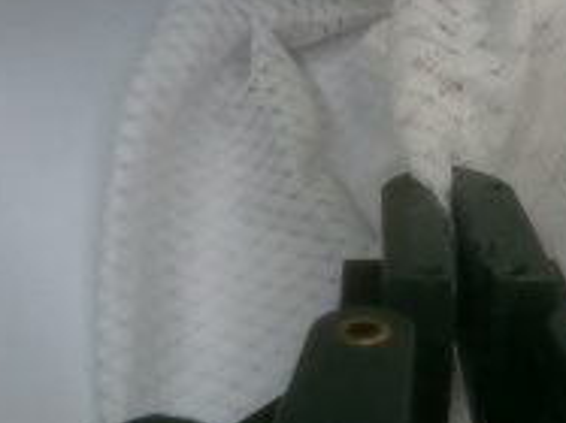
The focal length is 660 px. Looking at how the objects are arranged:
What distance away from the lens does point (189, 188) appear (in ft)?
0.628

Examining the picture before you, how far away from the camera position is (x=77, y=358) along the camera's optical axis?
0.609ft

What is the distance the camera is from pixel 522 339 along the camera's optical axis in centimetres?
7.4

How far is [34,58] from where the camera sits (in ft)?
0.706

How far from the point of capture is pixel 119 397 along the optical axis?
17.4cm

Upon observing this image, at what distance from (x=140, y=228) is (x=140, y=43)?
0.217 feet

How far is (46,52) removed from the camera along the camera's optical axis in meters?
0.216

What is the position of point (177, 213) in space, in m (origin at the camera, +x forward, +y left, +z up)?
(0.190, 0.029, 0.000)

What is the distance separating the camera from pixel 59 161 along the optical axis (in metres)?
0.203

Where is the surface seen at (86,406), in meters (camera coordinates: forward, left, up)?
(0.182, 0.050, -0.050)

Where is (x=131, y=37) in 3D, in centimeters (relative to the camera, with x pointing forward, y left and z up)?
(21.8, 4.8, 5.6)

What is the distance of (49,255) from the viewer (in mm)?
195

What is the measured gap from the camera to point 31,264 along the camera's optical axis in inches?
7.64
